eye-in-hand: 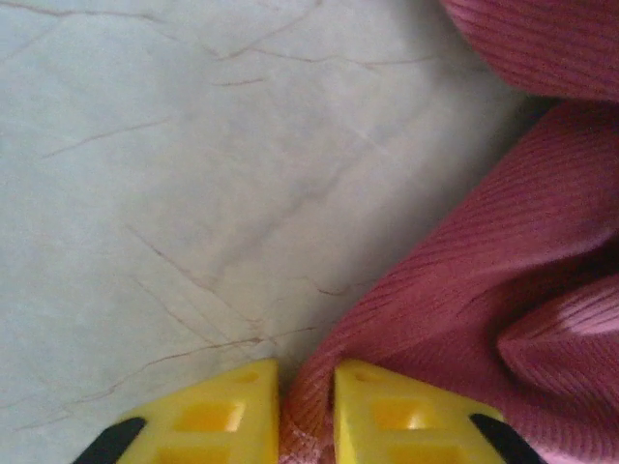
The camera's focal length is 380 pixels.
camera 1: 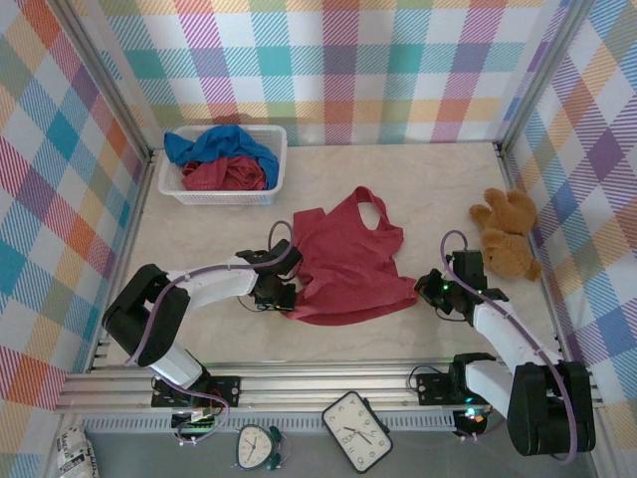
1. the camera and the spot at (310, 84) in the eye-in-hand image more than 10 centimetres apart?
No.
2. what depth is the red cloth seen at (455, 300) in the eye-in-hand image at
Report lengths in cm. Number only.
7.9
